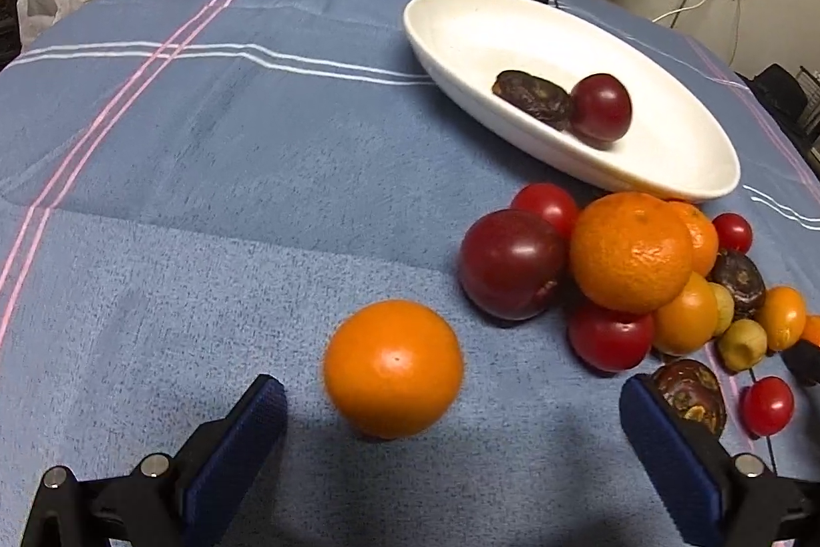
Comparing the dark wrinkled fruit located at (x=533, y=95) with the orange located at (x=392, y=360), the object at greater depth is the dark wrinkled fruit.
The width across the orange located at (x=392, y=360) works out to 37 mm.
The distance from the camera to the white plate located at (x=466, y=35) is 279 mm.
